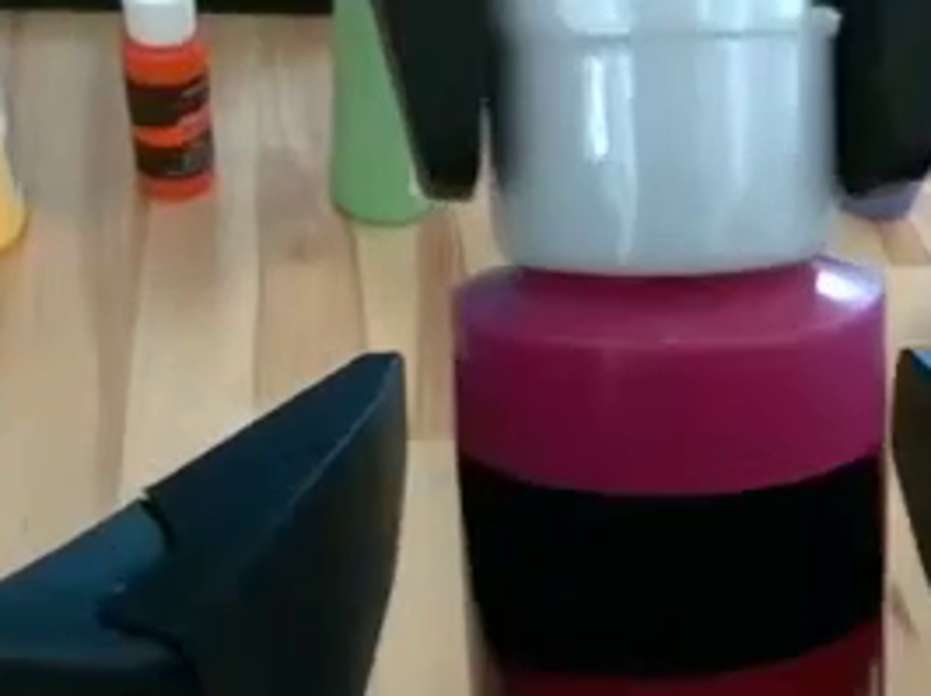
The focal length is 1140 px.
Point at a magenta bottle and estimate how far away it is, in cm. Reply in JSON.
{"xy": [670, 396], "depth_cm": 7.4}
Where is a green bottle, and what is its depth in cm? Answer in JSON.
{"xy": [376, 176], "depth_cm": 47.9}
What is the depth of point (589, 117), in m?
0.075
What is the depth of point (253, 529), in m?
0.070
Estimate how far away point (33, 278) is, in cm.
44.4
